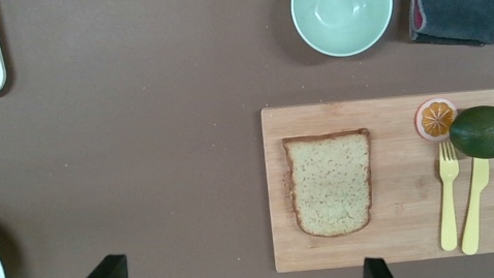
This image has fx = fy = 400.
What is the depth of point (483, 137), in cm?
48.2
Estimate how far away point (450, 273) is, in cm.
58.9
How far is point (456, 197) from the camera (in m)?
0.55
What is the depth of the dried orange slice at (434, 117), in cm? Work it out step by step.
Real size ≈ 5.7 cm
Endpoints: (427, 139), (441, 98)
Size in pixels = √((441 − 427)² + (139 − 98)²) = 43 px
Distance from the camera = focal length × real size / size in pixels = 400 × 5.7 / 43 = 53.0 cm
